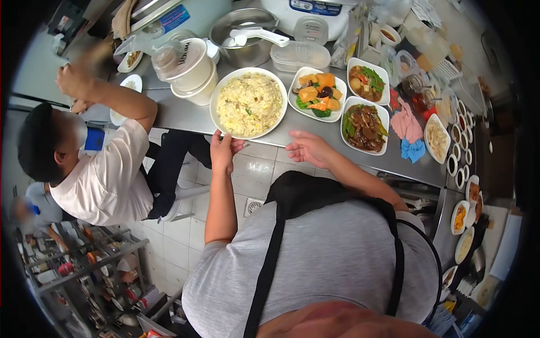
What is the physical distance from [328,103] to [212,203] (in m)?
0.372

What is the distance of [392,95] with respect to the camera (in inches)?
16.82

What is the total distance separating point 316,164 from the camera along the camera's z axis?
40.3 centimetres

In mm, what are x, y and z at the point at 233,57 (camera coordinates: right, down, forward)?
(-94, -333, 443)

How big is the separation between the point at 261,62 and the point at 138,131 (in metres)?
0.428

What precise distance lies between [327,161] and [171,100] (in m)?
0.520

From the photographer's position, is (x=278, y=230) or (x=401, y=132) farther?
(x=401, y=132)

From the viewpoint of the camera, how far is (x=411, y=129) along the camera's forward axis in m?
0.390

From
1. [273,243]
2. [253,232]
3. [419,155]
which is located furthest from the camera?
[419,155]

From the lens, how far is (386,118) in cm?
38.8

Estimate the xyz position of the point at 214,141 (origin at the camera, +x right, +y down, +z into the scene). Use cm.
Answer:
(-12.2, -6.4, 41.0)

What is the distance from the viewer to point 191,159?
137.2 centimetres

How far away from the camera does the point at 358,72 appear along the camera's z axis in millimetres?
412

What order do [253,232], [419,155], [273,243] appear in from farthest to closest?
1. [419,155]
2. [253,232]
3. [273,243]

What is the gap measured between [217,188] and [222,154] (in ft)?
0.254

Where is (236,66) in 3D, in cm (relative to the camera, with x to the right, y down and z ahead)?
(-8.6, -31.4, 46.5)

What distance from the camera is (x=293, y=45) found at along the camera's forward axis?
40.2cm

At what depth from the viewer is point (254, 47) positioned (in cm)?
41.2

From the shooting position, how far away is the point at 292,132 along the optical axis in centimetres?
43.0

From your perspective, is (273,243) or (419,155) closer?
(273,243)

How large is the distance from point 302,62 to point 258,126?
8.79 inches

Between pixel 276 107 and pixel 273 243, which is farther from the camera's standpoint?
pixel 276 107

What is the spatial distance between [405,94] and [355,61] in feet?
0.728
